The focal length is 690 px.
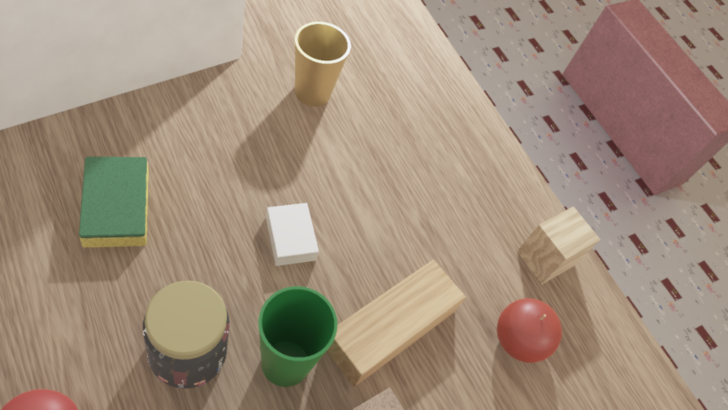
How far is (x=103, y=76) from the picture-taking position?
823mm

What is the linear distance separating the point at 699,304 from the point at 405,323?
153.6 centimetres

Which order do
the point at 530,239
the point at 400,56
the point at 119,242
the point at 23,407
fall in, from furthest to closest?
1. the point at 400,56
2. the point at 530,239
3. the point at 119,242
4. the point at 23,407

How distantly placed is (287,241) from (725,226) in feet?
5.960

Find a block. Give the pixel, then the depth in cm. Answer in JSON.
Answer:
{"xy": [557, 245], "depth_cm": 79.1}

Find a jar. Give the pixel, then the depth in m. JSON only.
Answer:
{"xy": [186, 333], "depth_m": 0.621}

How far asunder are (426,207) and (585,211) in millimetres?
1321

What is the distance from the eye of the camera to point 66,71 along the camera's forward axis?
78.6cm

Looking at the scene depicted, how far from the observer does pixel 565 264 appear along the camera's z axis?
814 millimetres

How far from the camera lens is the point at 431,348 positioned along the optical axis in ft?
2.513

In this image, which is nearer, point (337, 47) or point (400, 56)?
point (337, 47)

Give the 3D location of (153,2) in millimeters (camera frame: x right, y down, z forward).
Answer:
(-237, -228, 773)

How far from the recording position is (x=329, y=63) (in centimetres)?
83.2

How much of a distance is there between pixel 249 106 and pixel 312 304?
1.099 ft

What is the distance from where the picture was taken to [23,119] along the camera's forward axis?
809 millimetres

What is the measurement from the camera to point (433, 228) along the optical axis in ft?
2.792

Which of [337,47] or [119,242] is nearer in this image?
[119,242]

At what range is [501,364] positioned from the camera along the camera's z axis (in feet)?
2.535

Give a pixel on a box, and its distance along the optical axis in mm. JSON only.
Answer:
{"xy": [292, 234], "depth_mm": 781}

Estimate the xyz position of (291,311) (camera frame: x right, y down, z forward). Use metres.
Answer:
(-0.072, 0.106, 0.682)
